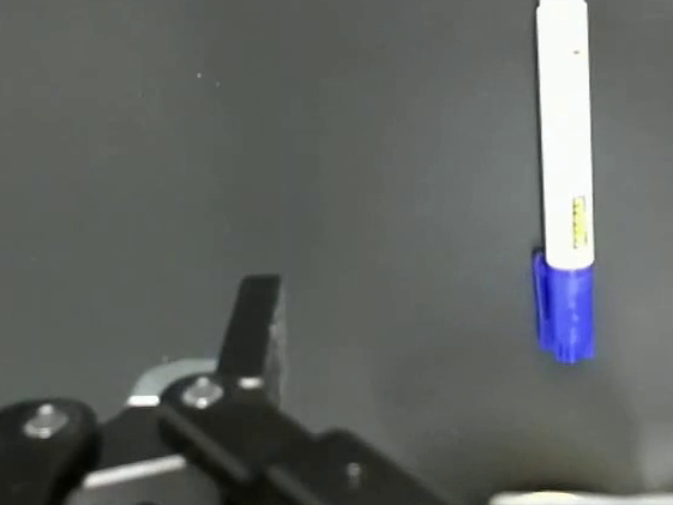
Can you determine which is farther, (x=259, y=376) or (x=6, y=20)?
(x=6, y=20)

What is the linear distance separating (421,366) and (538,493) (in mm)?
68

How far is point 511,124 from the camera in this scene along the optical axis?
30.6cm

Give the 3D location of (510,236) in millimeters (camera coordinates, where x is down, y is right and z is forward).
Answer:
(-6, 64, 321)

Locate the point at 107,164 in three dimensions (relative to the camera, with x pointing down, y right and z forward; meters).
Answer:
(-0.035, -0.091, 0.351)

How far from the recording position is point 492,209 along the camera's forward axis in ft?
1.047

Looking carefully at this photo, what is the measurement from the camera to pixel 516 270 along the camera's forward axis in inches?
12.84

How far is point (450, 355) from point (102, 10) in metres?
0.187

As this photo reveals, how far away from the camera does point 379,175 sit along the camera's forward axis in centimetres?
32.5

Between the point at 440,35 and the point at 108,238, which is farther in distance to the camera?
the point at 108,238

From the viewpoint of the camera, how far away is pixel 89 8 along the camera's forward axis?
328mm

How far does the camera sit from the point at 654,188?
0.992 ft

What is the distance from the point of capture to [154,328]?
1.229 ft

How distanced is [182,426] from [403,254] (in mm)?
229

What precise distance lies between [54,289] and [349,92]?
15.8cm

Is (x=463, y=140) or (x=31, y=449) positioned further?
(x=463, y=140)

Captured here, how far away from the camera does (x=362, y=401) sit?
363 millimetres

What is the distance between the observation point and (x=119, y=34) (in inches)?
12.96

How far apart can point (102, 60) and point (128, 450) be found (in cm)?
24.9

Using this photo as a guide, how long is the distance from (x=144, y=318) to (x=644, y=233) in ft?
0.667

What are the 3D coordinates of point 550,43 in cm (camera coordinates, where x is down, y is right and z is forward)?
(-6.9, 7.0, 28.5)

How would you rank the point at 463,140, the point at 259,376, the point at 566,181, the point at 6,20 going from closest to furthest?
the point at 259,376 < the point at 566,181 < the point at 463,140 < the point at 6,20

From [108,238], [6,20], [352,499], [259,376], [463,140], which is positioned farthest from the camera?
[108,238]
